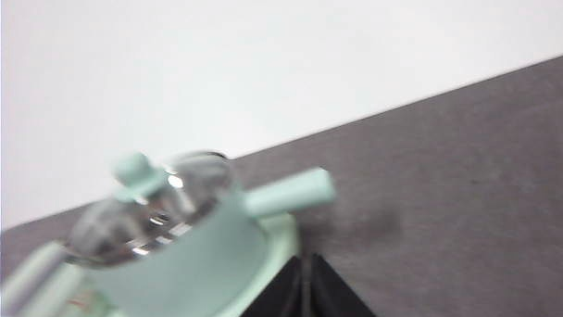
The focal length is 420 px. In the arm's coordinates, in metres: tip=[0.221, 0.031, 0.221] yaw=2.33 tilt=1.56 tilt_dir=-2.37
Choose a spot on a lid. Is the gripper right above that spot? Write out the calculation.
Lid: pixel (161, 200)
Going straight down, the gripper lands: below the image
Error right in the image ≈ -0.152 m
Error up in the image ≈ 0.225 m
Image right, in the arm's axes = (cos(yaw), sin(yaw)) = (cos(2.33), sin(2.33)) = (-0.688, 0.725)
Image up, in the arm's axes = (-sin(yaw), cos(yaw)) = (-0.725, -0.688)
Move = error right × image right + error up × image up = -0.152 × (-0.688, 0.725) + 0.225 × (-0.725, -0.688) = (-0.059, -0.265) m
Target = tip + move = (0.221, 0.031) + (-0.059, -0.265) = (0.162, -0.234) m
Distance to move = √((-0.059)² + (-0.265)²) = 0.271 m
Lined up (within 0.02 m)? 0.271 ≥ 0.02, so no
